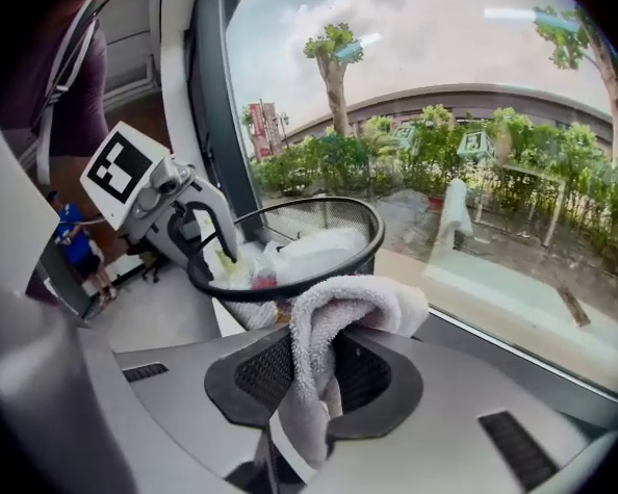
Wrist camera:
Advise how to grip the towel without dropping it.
Pinch a thick fold firmly.
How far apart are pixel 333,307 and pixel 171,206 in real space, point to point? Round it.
0.19 metres
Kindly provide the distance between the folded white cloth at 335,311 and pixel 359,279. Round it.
0.02 metres
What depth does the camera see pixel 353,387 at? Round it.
0.07 metres
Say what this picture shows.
A gripper holds a white towel near a black mesh bin containing plastic, beside a large window, while another gripper with a black-and-white marker reaches to the bin's rim.
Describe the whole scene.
Indoors, a gripper in the foreground holds a white towel, and a second gripper bearing a square black-and-white marker is at the rim of a black mesh bin with plastic inside. A person in a blue top and dark shorts stands in the background on the left. Through the large window on the right are green shrubs, trees and a long low structure under a cloudy sky.
